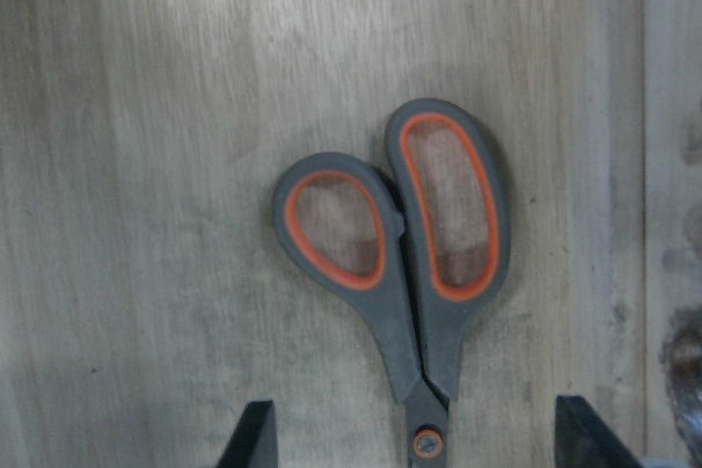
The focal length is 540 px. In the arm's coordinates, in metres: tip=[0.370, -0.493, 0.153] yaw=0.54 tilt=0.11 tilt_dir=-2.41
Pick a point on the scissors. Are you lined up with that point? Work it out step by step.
Scissors: pixel (411, 324)
Going straight down, the gripper lands at: (416, 375)
Error right in the image ≈ -0.002 m
Error up in the image ≈ 0.019 m
Image right, in the arm's axes = (cos(yaw), sin(yaw)) = (cos(0.54), sin(0.54)) = (0.858, 0.514)
Image up, in the arm's axes = (-sin(yaw), cos(yaw)) = (-0.514, 0.858)
Move = error right × image right + error up × image up = -0.002 × (0.858, 0.514) + 0.019 × (-0.514, 0.858) = (-0.011, 0.015) m
New position = tip + move = (0.370, -0.493) + (-0.011, 0.015) = (0.359, -0.478) m
Distance to move = √((-0.011)² + 0.015²) = 0.019 m
Lined up (within 0.02 m)? 0.019 < 0.02, so yes
